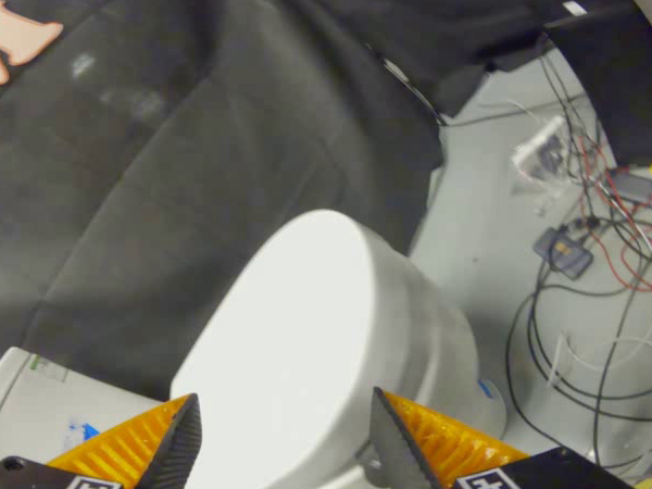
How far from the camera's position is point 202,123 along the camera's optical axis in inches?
26.54

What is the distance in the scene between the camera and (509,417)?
0.442 metres

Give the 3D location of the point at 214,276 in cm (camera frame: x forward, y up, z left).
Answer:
(69.0, -7.3, 22.4)

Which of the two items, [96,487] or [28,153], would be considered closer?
[96,487]

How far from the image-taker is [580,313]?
460mm

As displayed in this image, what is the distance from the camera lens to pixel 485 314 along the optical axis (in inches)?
24.23

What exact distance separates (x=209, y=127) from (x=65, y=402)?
64.2cm

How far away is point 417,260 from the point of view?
0.859 meters

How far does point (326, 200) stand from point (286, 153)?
0.152m

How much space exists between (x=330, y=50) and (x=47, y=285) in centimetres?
91.0

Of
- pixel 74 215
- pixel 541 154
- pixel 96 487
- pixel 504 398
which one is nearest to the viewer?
pixel 96 487

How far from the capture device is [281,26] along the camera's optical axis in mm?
733

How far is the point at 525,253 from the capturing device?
0.622m

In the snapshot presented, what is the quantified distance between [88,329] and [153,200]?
0.325 metres

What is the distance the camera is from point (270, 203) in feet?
2.451

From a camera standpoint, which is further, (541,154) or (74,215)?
(541,154)

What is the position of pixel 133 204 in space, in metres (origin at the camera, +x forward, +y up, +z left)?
(0.613, 0.093, 0.369)

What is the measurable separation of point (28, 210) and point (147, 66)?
41.7 centimetres

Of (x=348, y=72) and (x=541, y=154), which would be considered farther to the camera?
(x=348, y=72)

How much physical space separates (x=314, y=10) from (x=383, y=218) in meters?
0.686

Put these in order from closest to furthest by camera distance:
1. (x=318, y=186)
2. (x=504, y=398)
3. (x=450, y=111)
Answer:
(x=504, y=398) < (x=318, y=186) < (x=450, y=111)

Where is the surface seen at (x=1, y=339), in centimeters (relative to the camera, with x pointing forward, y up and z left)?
(46.8, -21.2, 65.1)

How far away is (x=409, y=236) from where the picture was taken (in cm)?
91.0
